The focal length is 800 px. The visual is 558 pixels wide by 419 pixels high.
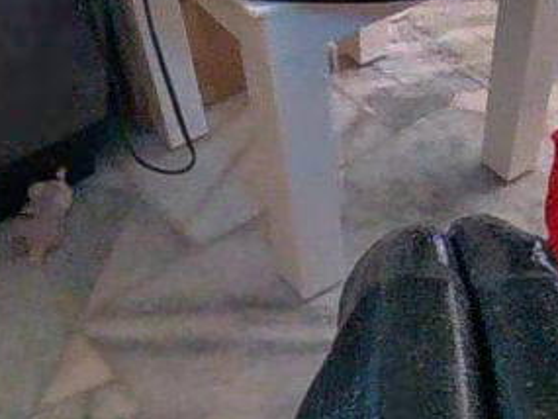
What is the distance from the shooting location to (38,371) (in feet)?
2.507

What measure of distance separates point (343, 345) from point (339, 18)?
1.665ft

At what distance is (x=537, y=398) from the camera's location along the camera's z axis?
0.059 m

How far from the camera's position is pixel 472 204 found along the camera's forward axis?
83.4 cm

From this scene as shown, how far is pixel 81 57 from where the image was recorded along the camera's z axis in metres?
0.803

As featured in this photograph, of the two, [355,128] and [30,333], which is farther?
[355,128]

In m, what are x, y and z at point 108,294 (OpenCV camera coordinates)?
(-0.164, 0.084, 0.810)

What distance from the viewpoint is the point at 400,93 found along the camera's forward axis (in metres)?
0.956

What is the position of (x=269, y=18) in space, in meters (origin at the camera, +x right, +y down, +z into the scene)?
(-0.005, -0.126, 0.530)

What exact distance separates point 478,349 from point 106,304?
0.761 m

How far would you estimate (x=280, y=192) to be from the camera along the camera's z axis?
689 mm

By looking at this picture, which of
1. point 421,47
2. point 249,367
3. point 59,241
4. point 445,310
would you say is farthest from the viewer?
point 421,47

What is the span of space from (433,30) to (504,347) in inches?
40.12

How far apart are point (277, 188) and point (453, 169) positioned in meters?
0.267

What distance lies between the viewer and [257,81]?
0.597 metres

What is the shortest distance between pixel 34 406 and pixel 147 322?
12.1 centimetres

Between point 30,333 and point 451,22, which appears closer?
point 30,333

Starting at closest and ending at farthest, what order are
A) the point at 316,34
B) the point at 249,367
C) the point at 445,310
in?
1. the point at 445,310
2. the point at 316,34
3. the point at 249,367

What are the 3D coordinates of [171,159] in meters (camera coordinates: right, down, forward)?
(-0.118, -0.056, 0.918)

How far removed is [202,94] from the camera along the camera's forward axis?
3.065 feet

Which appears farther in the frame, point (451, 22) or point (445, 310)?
point (451, 22)

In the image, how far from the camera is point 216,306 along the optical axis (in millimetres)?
786
